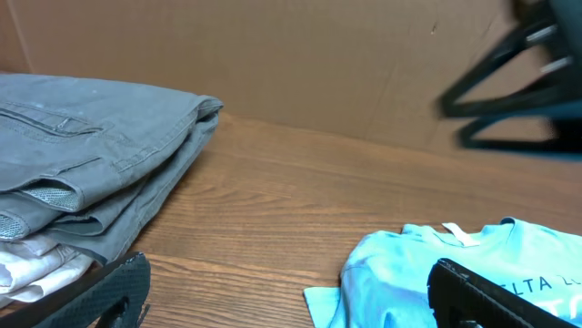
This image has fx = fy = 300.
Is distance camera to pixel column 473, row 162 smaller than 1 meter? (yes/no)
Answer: yes
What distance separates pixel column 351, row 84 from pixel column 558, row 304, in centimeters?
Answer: 43.9 centimeters
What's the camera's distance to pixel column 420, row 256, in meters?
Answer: 0.345 meters
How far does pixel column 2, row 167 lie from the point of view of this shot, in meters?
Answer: 0.236 meters
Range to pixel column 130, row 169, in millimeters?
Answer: 248 millimeters
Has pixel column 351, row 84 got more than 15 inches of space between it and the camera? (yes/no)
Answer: yes
